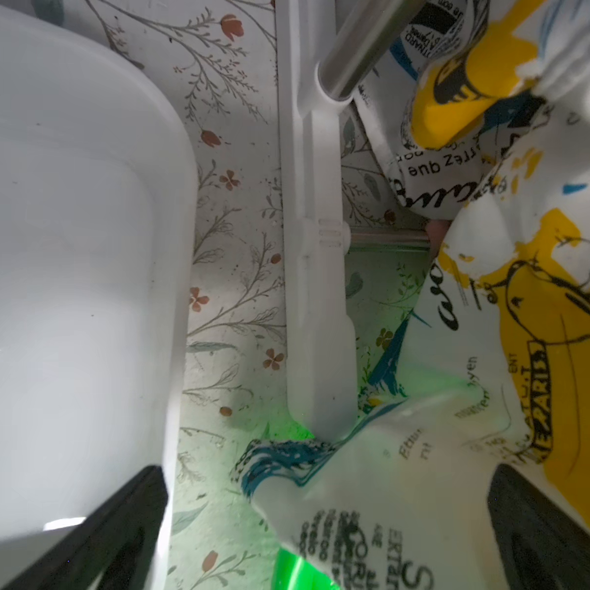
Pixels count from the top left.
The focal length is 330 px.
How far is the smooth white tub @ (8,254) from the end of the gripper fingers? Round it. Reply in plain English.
The gap from the gripper tips to the smooth white tub @ (8,254) is around 7 in.
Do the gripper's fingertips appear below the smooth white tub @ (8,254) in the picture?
Yes.
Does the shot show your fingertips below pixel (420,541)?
No.
